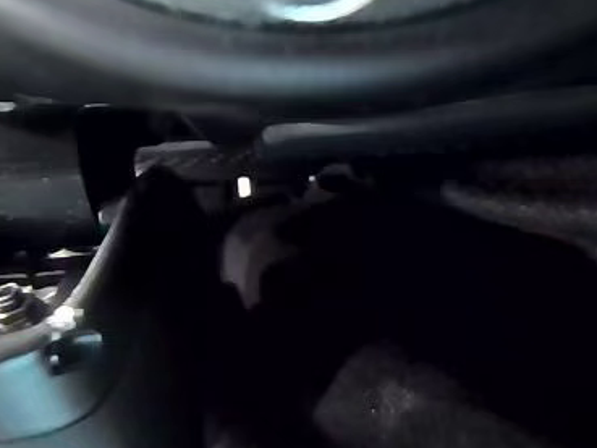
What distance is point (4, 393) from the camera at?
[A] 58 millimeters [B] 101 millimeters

A

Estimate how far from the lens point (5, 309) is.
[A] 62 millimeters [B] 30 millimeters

A

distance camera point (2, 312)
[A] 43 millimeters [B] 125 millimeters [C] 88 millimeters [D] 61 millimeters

D

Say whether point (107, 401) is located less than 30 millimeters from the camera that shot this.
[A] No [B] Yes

A

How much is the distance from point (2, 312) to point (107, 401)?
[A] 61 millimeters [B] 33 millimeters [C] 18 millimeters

C

